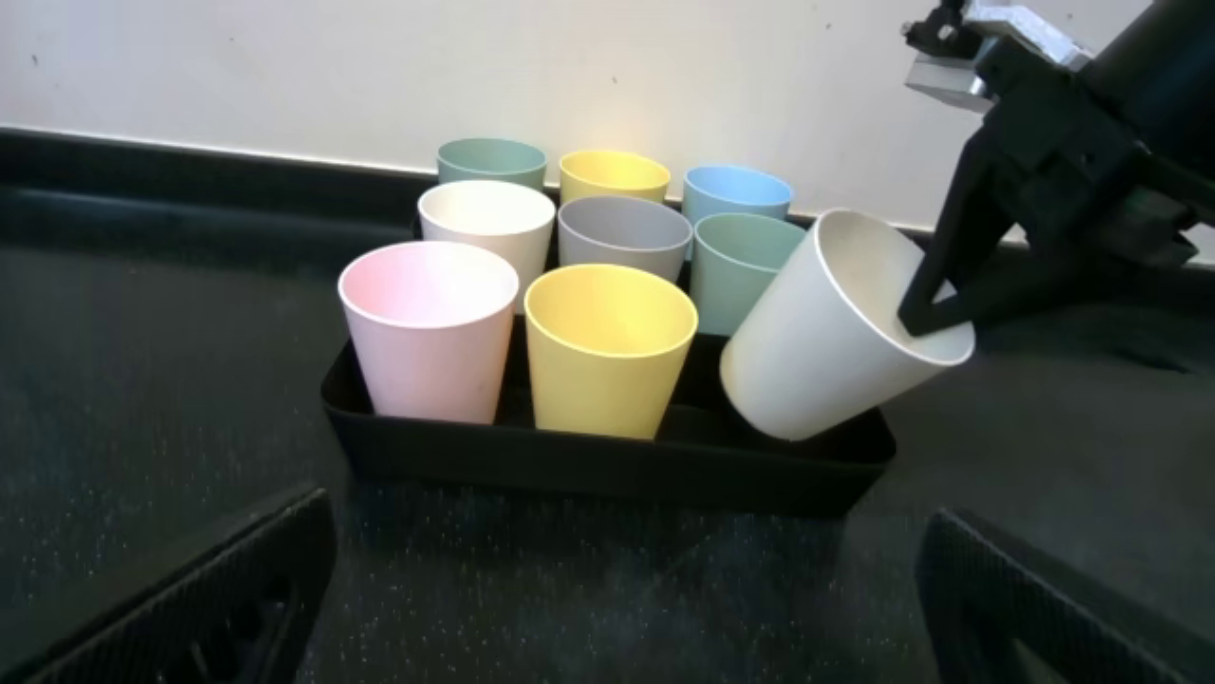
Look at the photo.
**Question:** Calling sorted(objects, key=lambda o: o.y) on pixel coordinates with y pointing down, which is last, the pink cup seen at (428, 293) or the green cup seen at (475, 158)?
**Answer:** the pink cup

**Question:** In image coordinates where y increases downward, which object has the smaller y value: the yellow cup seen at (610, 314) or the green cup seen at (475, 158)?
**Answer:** the green cup

